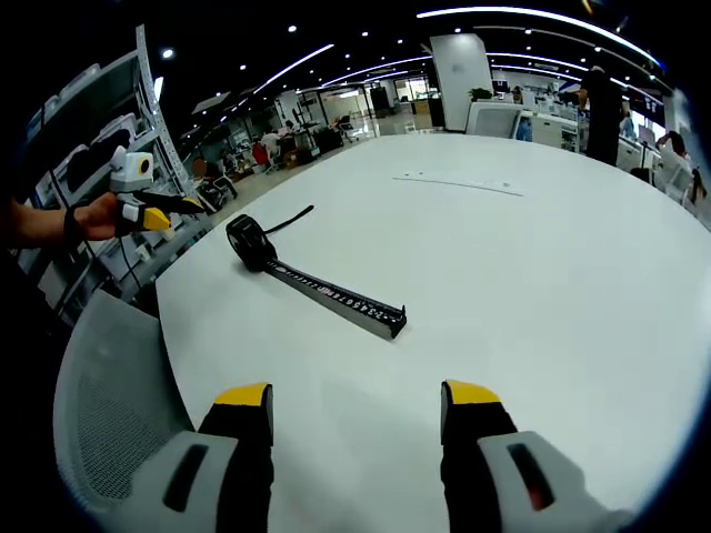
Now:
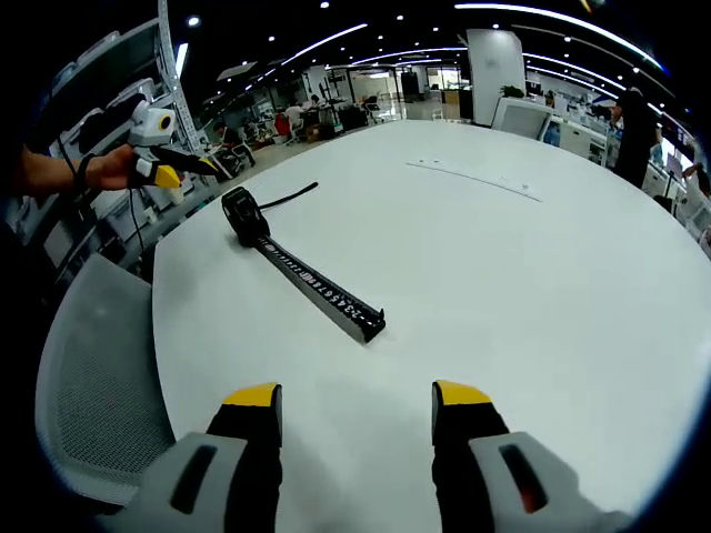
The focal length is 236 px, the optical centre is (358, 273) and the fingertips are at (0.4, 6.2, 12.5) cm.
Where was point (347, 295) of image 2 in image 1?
[367, 301]
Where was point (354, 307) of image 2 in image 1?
[376, 309]
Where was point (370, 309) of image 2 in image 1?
[391, 308]
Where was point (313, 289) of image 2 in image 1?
[334, 300]
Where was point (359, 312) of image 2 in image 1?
[382, 313]
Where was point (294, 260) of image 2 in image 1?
[308, 277]
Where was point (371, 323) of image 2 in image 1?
[395, 320]
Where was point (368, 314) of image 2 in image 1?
[390, 313]
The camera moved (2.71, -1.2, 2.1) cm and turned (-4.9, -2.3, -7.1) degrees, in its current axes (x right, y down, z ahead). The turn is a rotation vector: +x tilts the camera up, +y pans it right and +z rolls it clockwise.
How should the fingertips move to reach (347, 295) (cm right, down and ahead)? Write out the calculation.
Same point in image 1: (367, 301)
Lens distortion: small
With the camera's turn undone = (367, 301) rotated by (4.9, 2.3, 7.1) degrees = (374, 282)
Parallax in x = 374 - 347 = 27 px
Pixels from centre = 374 - 358 = 16 px
Depth = (focal length · move right - pixels from centre · move ahead) / parallax = (236 · 2.71 - 16 · 2.1) / 27 = (639.56 - 33.6) / 27 = 605.96 / 27 = 22.4 cm
Right of the camera = (x - centre x) · depth / focal length = (347 - 358) · 22.4 / 236 = -1.0 cm
Down from the camera = (y - centre y) · depth / focal length = (295 - 273) · 22.4 / 236 = 2.1 cm
From the fingertips = (right, down, depth) - fingertips = (-1.0, 2.1, 22.4) - (0.4, 6.2, 12.5) = (-1.4, -4.1, 9.9) cm
Between the fingers? no
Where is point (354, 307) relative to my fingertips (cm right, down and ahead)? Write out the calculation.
Same point in image 1: (376, 309)
Lens distortion: small
With the camera's turn undone = (376, 309) rotated by (4.9, 2.3, 7.1) degrees = (382, 291)
Parallax in x = 382 - 354 = 28 px
Pixels from centre = 382 - 358 = 24 px
Depth = (focal length · move right - pixels from centre · move ahead) / parallax = (236 · 2.71 - 24 · 2.1) / 28 = (639.56 - 50.4) / 28 = 589.16 / 28 = 21.0 cm
Right of the camera = (x - centre x) · depth / focal length = (354 - 358) · 21.0 / 236 = -0.4 cm
Down from the camera = (y - centre y) · depth / focal length = (307 - 273) · 21.0 / 236 = 3.0 cm
From the fingertips = (right, down, depth) - fingertips = (-0.4, 3.0, 21.0) - (0.4, 6.2, 12.5) = (-0.8, -3.2, 8.5) cm
Between the fingers? no
